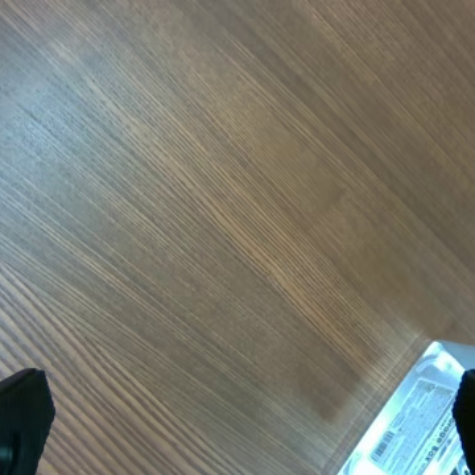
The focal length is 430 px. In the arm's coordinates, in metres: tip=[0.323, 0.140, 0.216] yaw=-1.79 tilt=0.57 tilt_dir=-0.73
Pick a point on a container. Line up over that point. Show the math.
Container: at (409, 443)
Spot straight below the gripper: (159, 295)
Offset right in the image ~ 0.177 m
Offset up in the image ~ -0.107 m
Image right, in the arm's axes = (cos(yaw), sin(yaw)) = (cos(-1.79), sin(-1.79)) = (-0.217, -0.976)
Image up, in the arm's axes = (-sin(yaw), cos(yaw)) = (0.976, -0.217)
Move = offset right * image right + offset up * image up = 0.177 * (-0.217, -0.976) + (-0.107) * (0.976, -0.217) = (-0.143, -0.150) m
New position = tip + move = (0.323, 0.140) + (-0.143, -0.150) = (0.180, -0.010) m
Length of the move = sqrt((-0.143)**2 + (-0.150)**2) = 0.207 m
Lined up before the move (within 0.02 m)? 0.207 >= 0.02, so no
